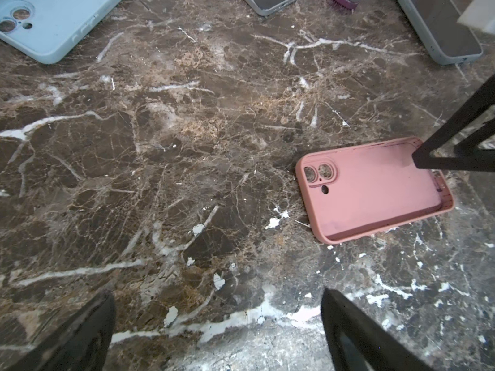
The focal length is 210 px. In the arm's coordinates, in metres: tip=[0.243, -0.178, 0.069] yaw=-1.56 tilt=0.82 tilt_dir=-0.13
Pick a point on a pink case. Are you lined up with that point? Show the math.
Pink case: pixel (374, 189)
Spot straight below the gripper: (204, 290)
Error right in the image ≈ 0.159 m
Error up in the image ≈ 0.078 m
Image right, in the arm's axes = (cos(yaw), sin(yaw)) = (cos(-1.56), sin(-1.56)) = (0.011, -1.000)
Image up, in the arm's axes = (-sin(yaw), cos(yaw)) = (1.000, 0.011)
Move = error right × image right + error up × image up = 0.159 × (0.011, -1.000) + 0.078 × (1.000, 0.011) = (0.080, -0.158) m
New position = tip + move = (0.243, -0.178) + (0.080, -0.158) = (0.323, -0.336) m
Length of the move = √(0.080² + (-0.158)²) = 0.177 m
Lined up (within 0.02 m)? 0.177 ≥ 0.02, so no
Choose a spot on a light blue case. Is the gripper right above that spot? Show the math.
Light blue case: pixel (46, 25)
Spot straight below the gripper: (204, 290)
Error right in the image ≈ -0.151 m
Error up in the image ≈ 0.215 m
Image right, in the arm's axes = (cos(yaw), sin(yaw)) = (cos(-1.56), sin(-1.56)) = (0.011, -1.000)
Image up, in the arm's axes = (-sin(yaw), cos(yaw)) = (1.000, 0.011)
Move = error right × image right + error up × image up = -0.151 × (0.011, -1.000) + 0.215 × (1.000, 0.011) = (0.213, 0.153) m
New position = tip + move = (0.243, -0.178) + (0.213, 0.153) = (0.456, -0.025) m
Length of the move = √(0.213² + 0.153²) = 0.262 m
Lined up (within 0.02 m)? 0.262 ≥ 0.02, so no
